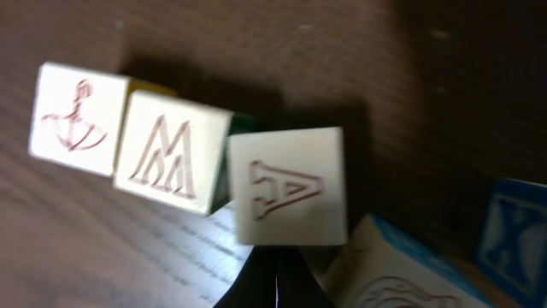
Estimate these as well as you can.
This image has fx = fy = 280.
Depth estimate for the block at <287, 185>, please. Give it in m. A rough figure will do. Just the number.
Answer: 0.07
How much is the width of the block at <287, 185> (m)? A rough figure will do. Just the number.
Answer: 0.03
